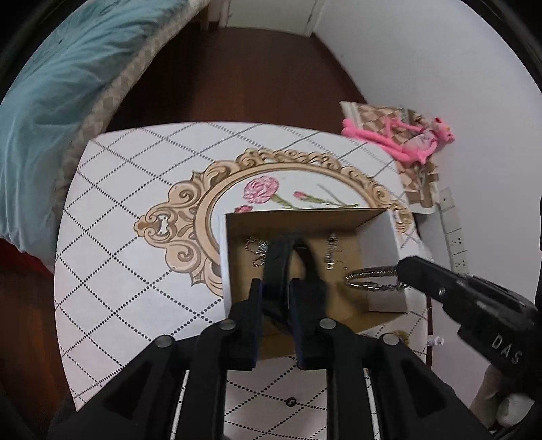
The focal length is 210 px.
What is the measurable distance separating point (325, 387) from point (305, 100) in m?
1.232

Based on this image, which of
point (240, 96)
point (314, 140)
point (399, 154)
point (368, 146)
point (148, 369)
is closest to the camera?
point (148, 369)

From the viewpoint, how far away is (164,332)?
0.184m

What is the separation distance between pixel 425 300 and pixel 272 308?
30.2cm

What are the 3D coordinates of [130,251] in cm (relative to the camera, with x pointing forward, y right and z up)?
(20.1, -16.6, -2.5)

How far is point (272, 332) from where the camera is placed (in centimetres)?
20.8

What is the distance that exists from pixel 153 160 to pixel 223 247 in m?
0.185

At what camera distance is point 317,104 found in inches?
40.01

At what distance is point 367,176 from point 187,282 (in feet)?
0.992

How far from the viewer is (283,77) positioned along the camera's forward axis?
104.6cm

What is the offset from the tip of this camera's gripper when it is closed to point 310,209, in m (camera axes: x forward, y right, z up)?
(0.054, 0.034, 0.053)

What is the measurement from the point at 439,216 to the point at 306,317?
88.7 centimetres

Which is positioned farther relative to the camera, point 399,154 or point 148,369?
point 399,154

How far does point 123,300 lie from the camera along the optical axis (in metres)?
0.182

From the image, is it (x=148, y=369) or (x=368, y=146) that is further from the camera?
(x=368, y=146)

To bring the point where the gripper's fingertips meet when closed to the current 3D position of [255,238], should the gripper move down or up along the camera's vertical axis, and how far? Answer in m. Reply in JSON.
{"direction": "up", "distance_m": 0.026}

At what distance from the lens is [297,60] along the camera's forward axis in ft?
3.841

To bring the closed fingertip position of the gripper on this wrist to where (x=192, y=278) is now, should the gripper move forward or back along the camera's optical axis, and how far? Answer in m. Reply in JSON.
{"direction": "forward", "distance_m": 0.079}

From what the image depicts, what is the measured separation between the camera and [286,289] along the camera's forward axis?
0.386 ft

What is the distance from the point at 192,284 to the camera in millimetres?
208

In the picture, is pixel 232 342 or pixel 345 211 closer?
pixel 232 342

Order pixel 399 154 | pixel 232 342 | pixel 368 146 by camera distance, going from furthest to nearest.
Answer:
pixel 399 154 → pixel 368 146 → pixel 232 342

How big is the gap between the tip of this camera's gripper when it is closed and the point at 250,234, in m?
0.104

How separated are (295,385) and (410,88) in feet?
3.828

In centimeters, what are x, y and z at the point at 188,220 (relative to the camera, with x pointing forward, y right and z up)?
(22.8, -9.8, 1.2)

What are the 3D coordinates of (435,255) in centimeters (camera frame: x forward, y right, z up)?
(68.1, 68.9, -10.8)

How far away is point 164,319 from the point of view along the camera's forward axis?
0.189 meters
